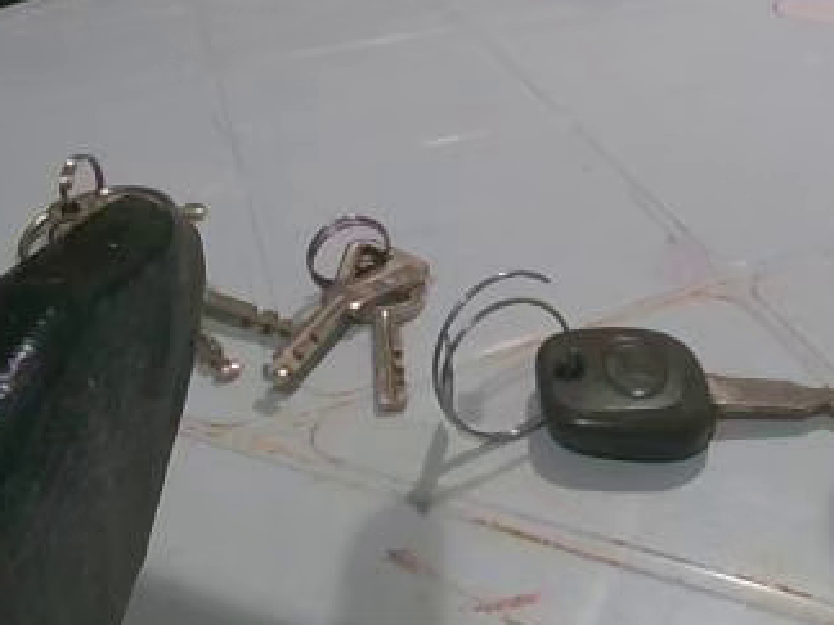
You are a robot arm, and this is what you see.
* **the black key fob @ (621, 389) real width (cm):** 3
